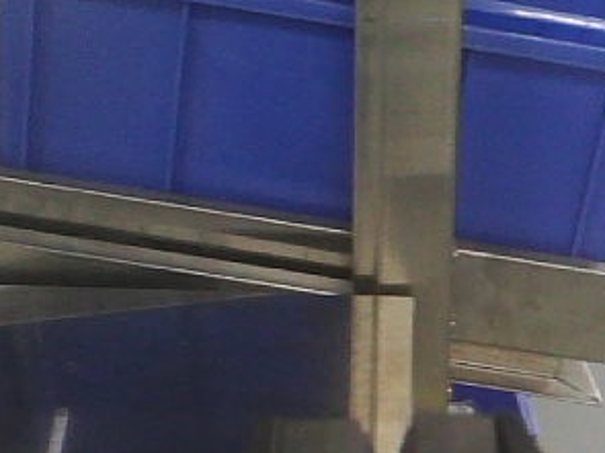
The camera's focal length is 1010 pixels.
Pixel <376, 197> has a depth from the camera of 0.618 meters.
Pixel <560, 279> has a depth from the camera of 0.659 meters.
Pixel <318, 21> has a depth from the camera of 0.658 meters.
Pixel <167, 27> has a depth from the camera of 0.670 meters.
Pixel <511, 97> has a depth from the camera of 0.655 meters.
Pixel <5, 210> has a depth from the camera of 0.686 meters.
